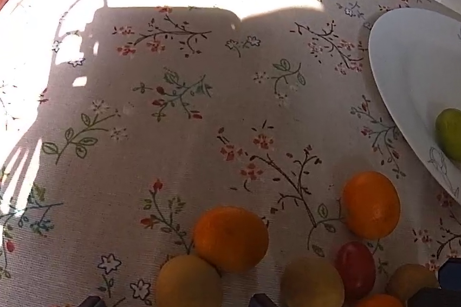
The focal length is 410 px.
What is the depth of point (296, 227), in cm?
19.1
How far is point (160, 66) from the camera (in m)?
0.232
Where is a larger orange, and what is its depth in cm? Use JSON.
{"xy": [370, 205], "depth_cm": 17.1}
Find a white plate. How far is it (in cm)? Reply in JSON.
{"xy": [412, 60], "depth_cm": 24.6}
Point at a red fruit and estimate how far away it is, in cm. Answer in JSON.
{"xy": [355, 269], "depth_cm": 16.9}
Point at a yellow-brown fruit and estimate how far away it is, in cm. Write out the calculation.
Pixel: (189, 292)
Edge pixels: (154, 296), (223, 289)
Size in the image = sqrt((223 - 154)^2 + (296 - 289)^2) = 69 px
Physical size ≈ 2.8 cm
Distance = focal length * physical size / size in the image = 410 * 2.8 / 69 = 16.6 cm
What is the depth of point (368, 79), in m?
0.241
